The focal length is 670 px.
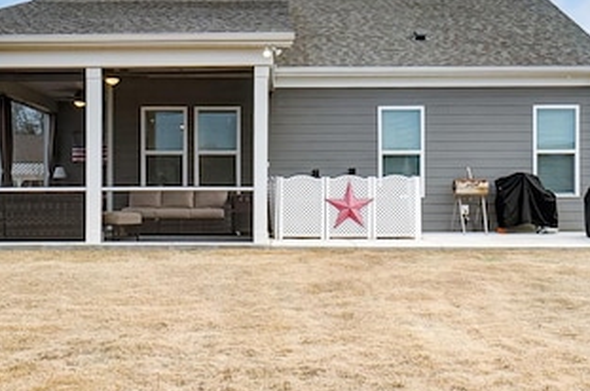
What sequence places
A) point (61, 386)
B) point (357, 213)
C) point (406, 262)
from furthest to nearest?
point (357, 213) → point (406, 262) → point (61, 386)

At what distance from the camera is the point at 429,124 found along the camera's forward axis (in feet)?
38.5

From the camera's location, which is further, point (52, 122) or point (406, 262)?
point (52, 122)

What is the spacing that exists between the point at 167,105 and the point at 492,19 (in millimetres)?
6473

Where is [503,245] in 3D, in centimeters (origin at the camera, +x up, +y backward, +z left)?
(-72, -976, -300)

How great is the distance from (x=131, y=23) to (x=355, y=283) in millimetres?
5255

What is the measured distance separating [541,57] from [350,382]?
9.21 metres

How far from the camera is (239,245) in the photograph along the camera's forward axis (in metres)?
9.57

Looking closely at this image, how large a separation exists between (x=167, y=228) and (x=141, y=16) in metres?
3.36

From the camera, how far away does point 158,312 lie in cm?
585

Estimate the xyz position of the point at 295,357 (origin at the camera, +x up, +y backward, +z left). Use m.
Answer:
(-1.11, -4.60, 0.00)

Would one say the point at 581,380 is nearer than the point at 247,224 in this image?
Yes

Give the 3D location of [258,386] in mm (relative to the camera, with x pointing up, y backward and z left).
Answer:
(-1143, -4026, 219)

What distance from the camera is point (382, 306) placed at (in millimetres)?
6144

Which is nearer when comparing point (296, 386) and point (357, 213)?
point (296, 386)

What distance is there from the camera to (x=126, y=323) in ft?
17.9

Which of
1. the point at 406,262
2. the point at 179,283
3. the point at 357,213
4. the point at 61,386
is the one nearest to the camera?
the point at 61,386

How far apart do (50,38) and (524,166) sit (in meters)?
8.01

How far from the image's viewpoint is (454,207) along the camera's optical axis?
11794mm

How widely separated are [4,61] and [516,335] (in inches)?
307

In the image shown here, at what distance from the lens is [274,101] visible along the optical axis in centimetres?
1163

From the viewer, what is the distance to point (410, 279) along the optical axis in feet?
24.2

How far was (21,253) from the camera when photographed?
9129 mm
